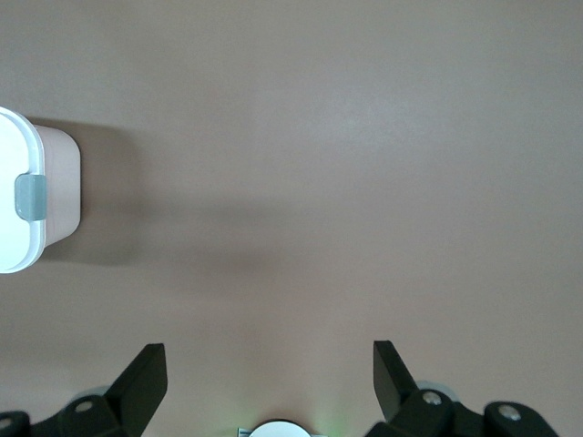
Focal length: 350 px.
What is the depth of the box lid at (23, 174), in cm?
50.4
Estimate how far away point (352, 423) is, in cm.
71.6
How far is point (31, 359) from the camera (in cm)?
71.1
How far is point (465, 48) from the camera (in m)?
0.579
